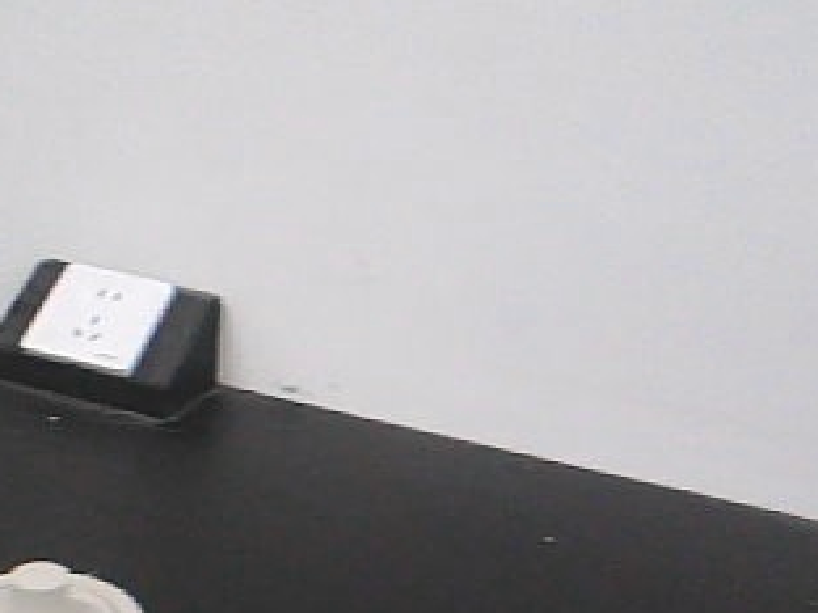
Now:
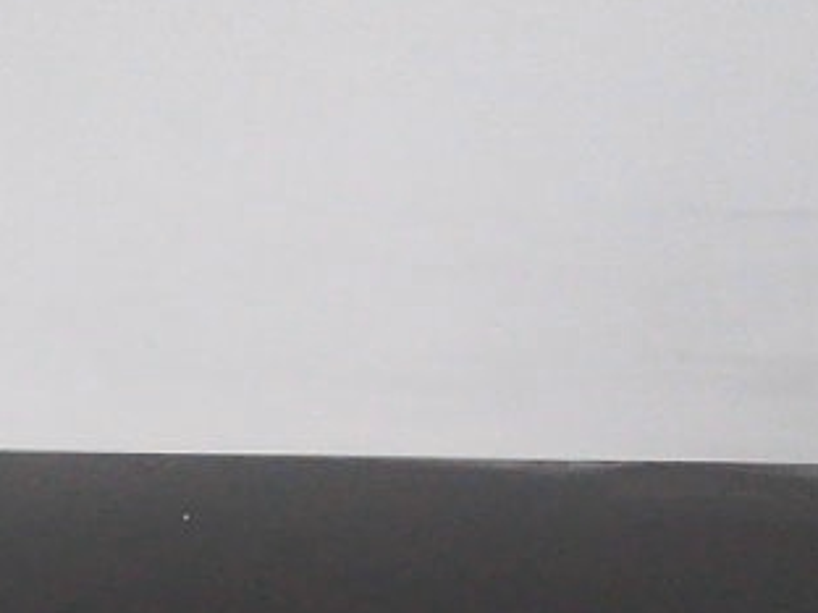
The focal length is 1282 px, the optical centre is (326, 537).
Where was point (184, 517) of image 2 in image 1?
[550, 539]
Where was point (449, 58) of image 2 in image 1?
out of view
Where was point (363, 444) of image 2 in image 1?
[739, 490]
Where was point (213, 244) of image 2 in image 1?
[637, 275]
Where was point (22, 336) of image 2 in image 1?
[435, 326]
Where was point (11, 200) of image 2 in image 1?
[455, 201]
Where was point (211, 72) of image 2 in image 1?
[676, 110]
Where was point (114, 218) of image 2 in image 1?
[546, 234]
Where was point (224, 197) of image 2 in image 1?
[659, 232]
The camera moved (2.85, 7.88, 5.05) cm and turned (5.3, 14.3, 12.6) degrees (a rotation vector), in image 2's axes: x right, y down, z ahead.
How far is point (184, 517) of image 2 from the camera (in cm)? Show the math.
In image 1: (550, 539)
Lens distortion: small
Corrected for the turn = (550, 539) rotated by (-5.3, -14.3, -12.6) degrees = (238, 643)
Parallax in y = 643 - 517 = 126 px
Pixels from centre = 643 - 537 = 106 px
Depth = (focal length * move down - pixels from centre * move ahead) / parallax = (1282 * 7.88 - 106 * 5.05) / 126 = (10102.16 - 535.3) / 126 = 9566.86 / 126 = 75.9 cm
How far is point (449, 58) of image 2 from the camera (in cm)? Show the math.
In image 1: out of view, so can't triangulate
Depth ≈ 78.3 cm
